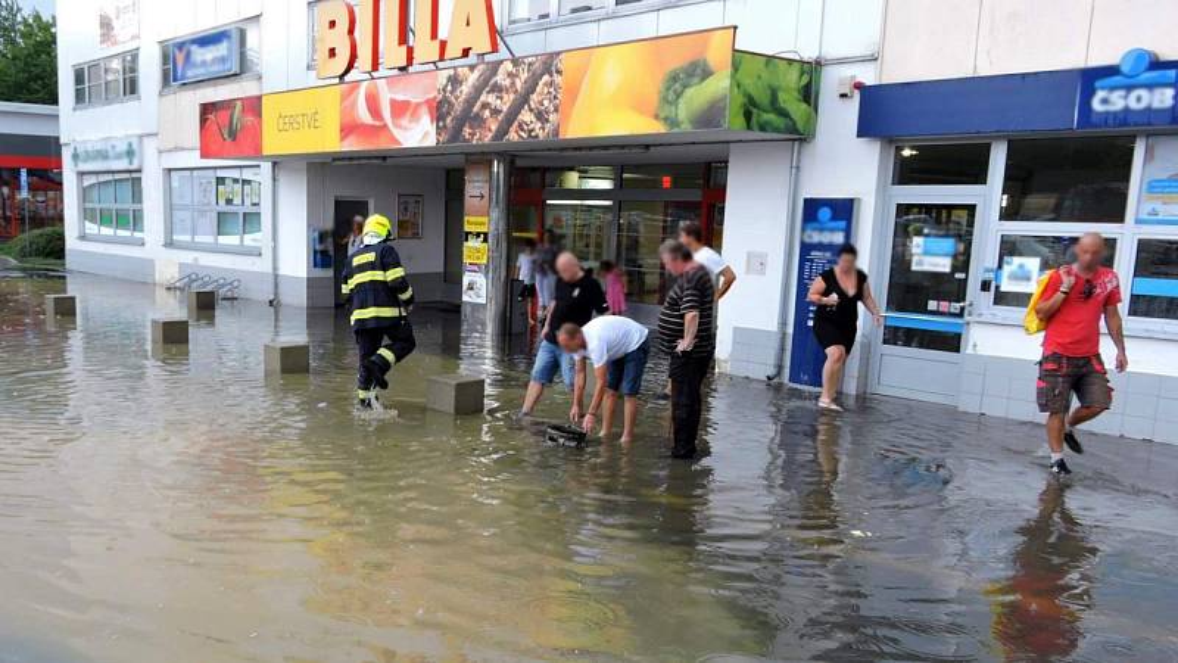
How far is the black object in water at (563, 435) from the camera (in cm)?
698.8
